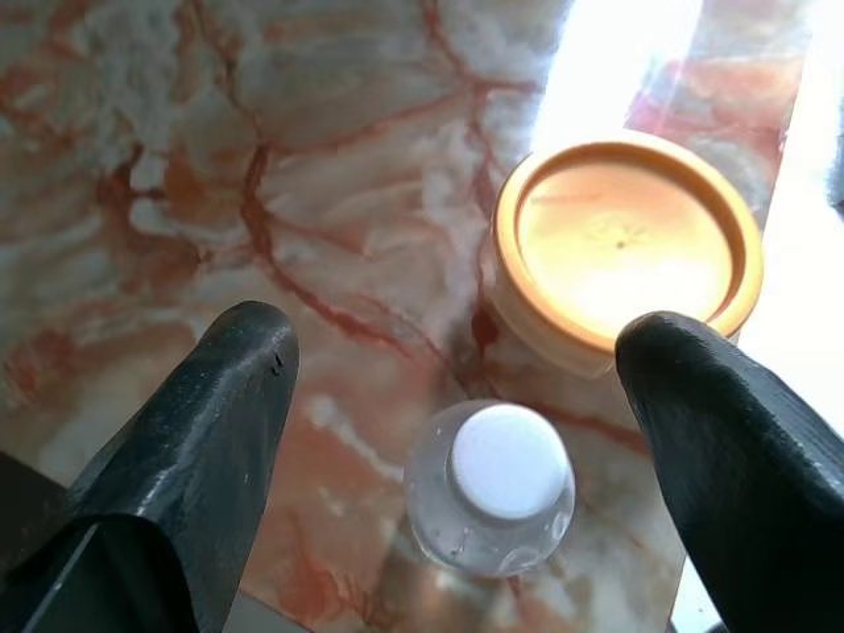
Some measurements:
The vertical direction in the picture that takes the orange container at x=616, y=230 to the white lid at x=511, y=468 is down.
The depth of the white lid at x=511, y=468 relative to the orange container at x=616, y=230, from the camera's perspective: closer.
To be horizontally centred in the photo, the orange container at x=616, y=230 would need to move left.
